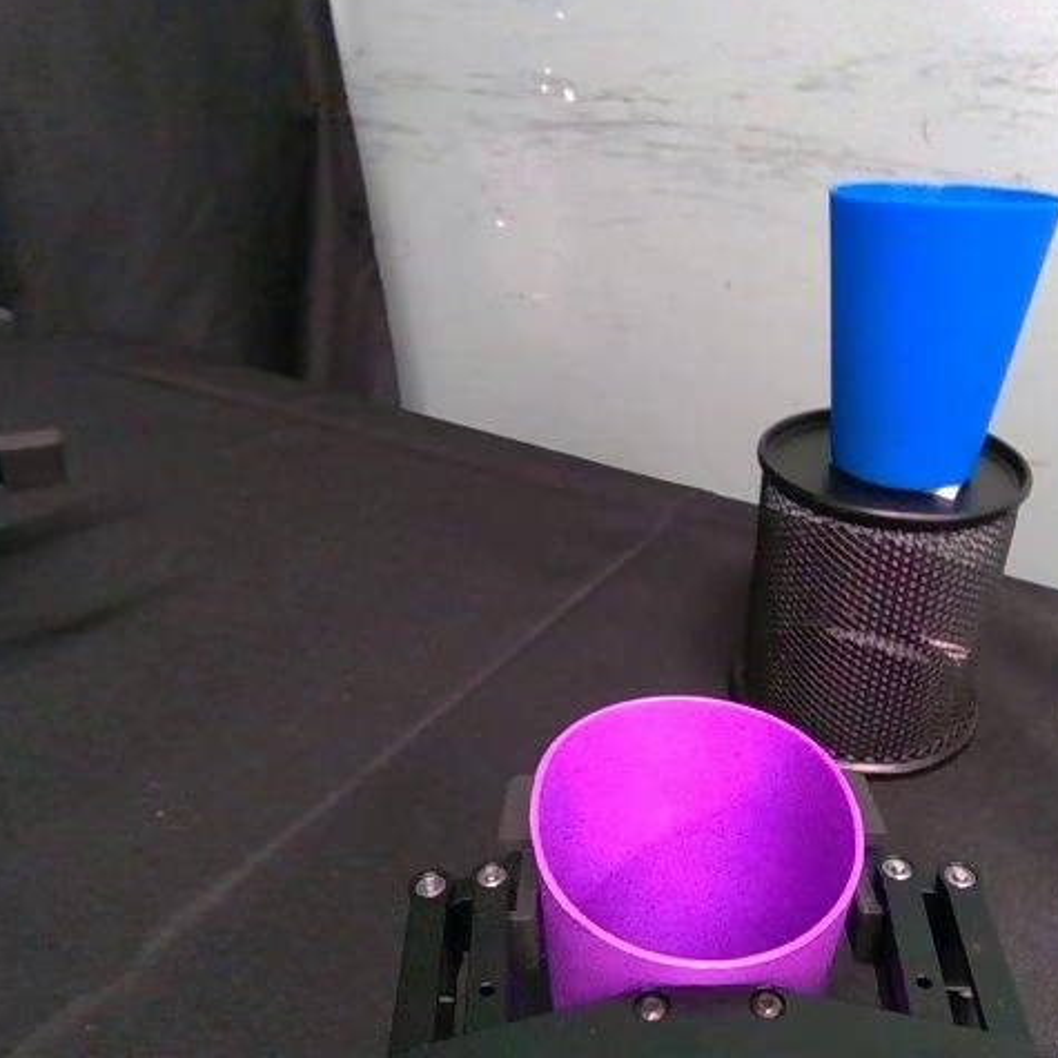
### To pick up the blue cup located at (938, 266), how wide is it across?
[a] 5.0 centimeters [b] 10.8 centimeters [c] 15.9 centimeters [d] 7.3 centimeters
a

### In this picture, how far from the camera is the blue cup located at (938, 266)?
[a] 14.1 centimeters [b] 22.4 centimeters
b

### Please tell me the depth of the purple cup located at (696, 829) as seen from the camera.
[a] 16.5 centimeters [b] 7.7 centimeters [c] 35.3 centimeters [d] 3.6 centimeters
a

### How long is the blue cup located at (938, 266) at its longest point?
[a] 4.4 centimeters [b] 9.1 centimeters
b

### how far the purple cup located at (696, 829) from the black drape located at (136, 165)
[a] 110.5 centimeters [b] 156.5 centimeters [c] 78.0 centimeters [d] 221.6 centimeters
c

